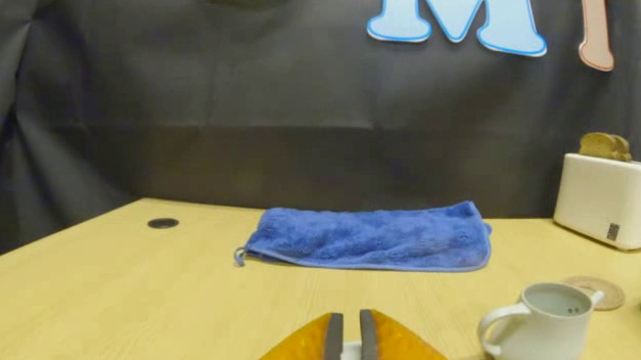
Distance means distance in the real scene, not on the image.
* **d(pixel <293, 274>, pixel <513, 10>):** 711mm
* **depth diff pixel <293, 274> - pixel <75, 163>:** -220mm
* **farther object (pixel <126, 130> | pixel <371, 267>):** pixel <126, 130>
